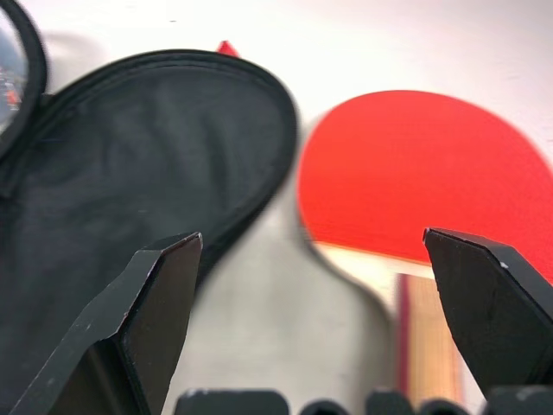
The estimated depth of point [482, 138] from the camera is 0.228 m.
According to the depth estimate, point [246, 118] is 0.243 m from the camera.
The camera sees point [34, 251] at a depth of 0.180 m.
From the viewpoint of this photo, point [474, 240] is 0.082 m away.
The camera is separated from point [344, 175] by 0.208 m.
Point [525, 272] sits 0.069 m from the camera.
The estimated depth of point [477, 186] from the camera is 0.204 m.
